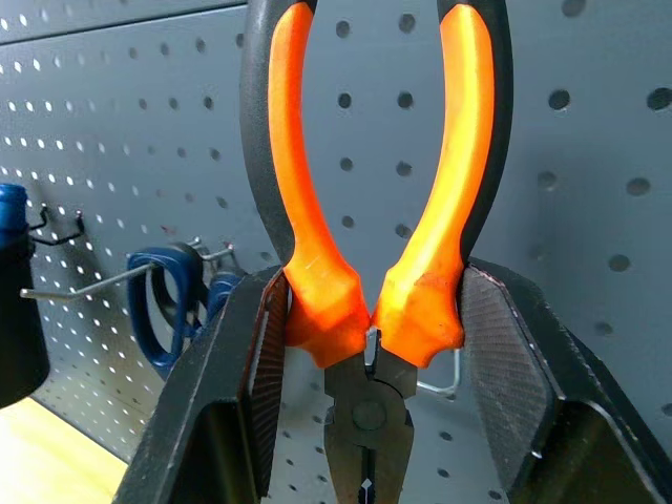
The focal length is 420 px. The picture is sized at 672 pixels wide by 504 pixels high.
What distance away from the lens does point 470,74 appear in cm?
7.5

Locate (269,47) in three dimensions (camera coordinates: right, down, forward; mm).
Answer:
(-11, -36, 74)

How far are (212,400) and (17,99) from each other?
0.29 m

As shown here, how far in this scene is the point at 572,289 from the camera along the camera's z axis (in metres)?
0.14

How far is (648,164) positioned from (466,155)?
2.99 inches

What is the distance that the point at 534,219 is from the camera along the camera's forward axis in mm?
137

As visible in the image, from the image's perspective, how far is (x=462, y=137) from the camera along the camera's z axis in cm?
7.8

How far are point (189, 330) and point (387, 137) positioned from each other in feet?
0.42

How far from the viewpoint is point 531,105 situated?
0.413ft

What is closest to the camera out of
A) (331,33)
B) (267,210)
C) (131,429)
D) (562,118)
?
(267,210)

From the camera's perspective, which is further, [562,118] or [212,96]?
[212,96]

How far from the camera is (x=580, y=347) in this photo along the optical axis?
0.214 feet

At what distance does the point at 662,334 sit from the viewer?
0.433 feet

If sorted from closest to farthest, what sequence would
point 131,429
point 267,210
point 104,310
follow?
point 267,210 → point 104,310 → point 131,429

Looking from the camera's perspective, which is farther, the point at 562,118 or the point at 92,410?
the point at 92,410

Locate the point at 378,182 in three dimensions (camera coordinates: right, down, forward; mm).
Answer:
(18, -25, 158)

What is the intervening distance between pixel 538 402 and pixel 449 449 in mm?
153

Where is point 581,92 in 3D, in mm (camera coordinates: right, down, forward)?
(73, -45, 119)

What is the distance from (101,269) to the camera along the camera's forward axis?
283mm

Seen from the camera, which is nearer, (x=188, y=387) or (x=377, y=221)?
(x=188, y=387)

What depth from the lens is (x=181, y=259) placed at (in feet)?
0.60

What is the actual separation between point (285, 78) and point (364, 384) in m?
0.07

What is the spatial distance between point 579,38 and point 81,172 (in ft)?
0.86
